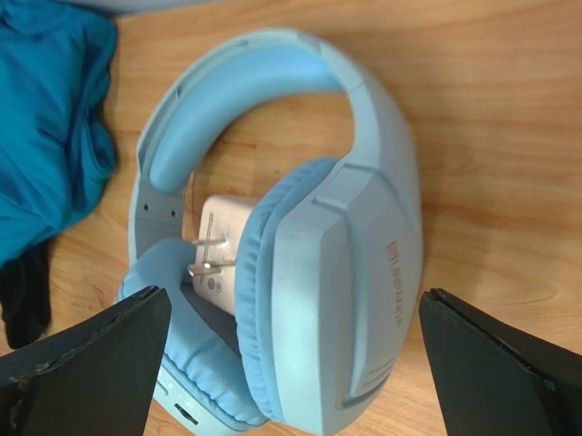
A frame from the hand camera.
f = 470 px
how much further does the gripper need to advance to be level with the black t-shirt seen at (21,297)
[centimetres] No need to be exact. 17 centimetres
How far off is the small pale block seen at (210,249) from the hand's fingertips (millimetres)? 113 millimetres
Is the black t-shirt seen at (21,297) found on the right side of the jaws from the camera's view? no
